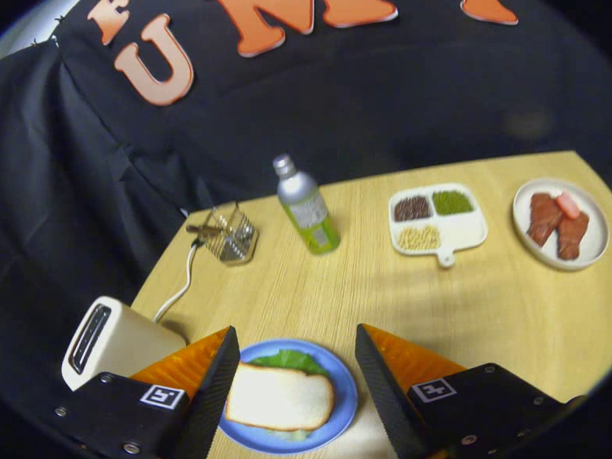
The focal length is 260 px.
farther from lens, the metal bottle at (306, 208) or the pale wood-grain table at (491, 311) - The metal bottle
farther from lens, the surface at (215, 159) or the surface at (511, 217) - The surface at (215, 159)
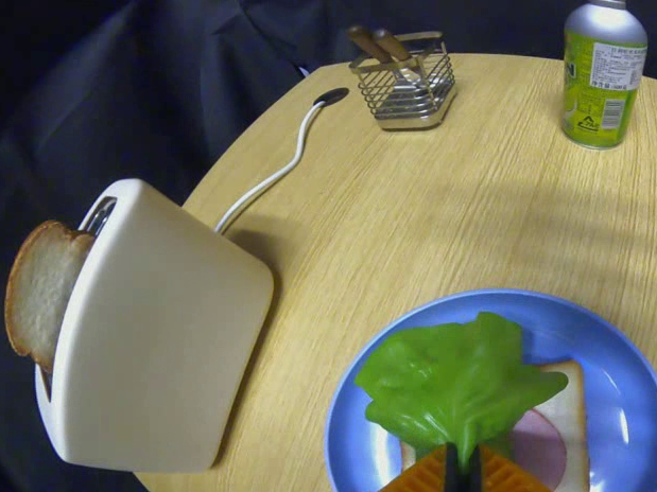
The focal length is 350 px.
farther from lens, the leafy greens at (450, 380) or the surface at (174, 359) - The surface at (174, 359)
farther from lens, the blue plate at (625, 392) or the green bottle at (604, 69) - The green bottle
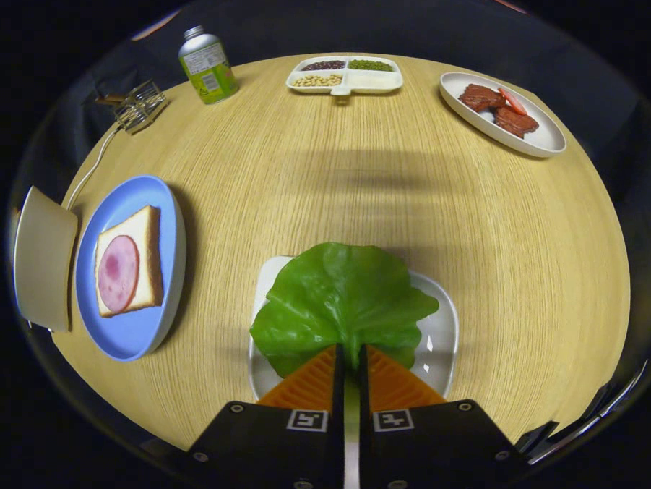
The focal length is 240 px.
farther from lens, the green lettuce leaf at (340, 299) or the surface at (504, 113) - The surface at (504, 113)
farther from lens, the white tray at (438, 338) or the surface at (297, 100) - The surface at (297, 100)
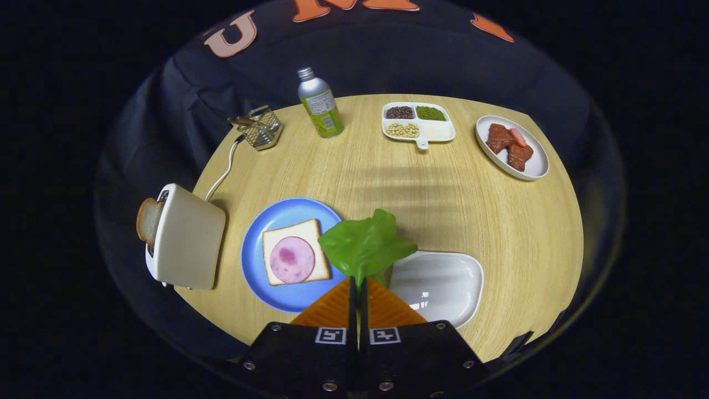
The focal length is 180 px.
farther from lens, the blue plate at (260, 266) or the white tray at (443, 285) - The blue plate
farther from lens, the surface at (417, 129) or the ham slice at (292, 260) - The surface at (417, 129)
